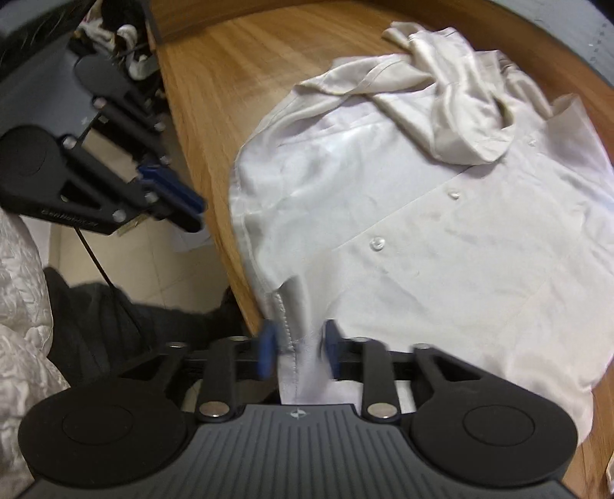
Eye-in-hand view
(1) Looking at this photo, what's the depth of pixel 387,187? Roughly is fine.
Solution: 0.25 metres
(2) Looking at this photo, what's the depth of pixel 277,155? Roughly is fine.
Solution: 0.27 metres
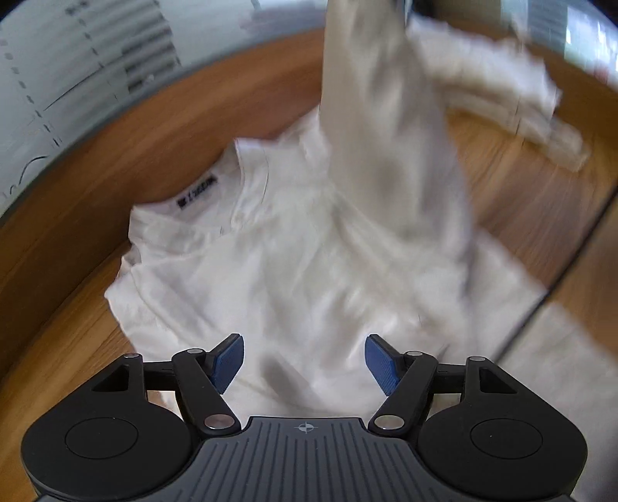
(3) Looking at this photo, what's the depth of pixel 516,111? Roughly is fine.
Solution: 0.28 metres
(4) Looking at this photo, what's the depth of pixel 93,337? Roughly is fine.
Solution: 0.22 metres
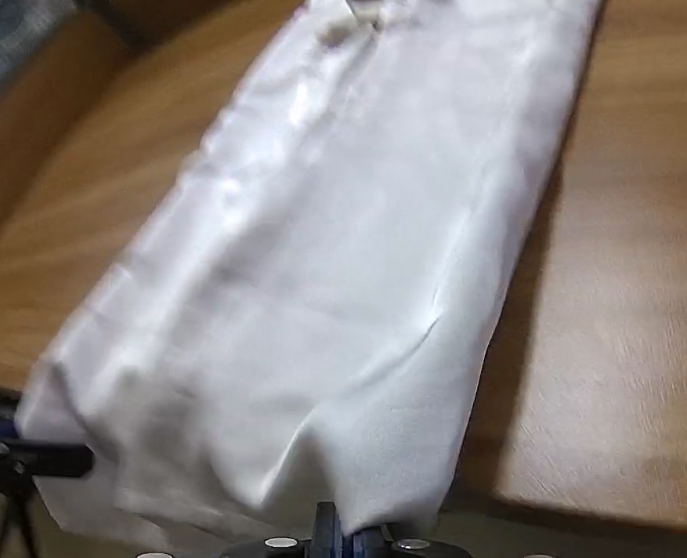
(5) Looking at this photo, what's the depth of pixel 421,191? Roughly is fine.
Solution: 0.23 metres
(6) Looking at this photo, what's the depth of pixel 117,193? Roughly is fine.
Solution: 0.48 metres
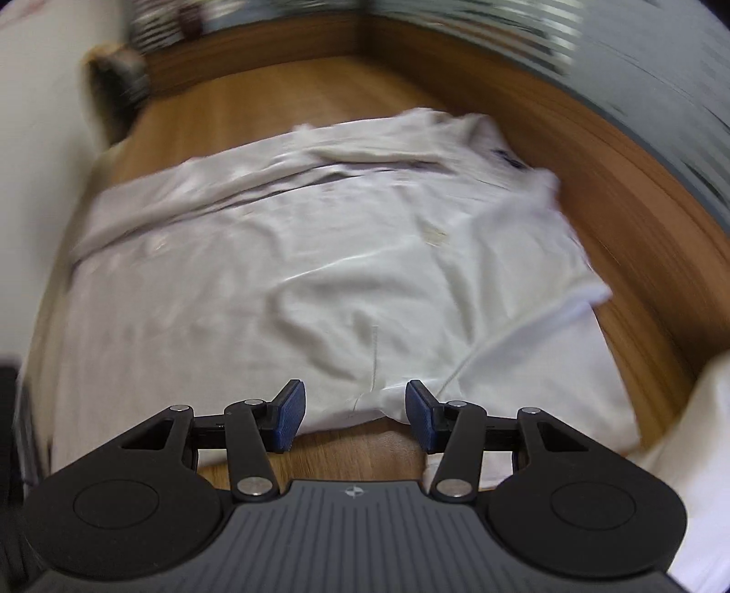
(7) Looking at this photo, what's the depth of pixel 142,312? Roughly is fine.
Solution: 0.27 metres
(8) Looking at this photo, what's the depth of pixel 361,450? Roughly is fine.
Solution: 0.21 metres
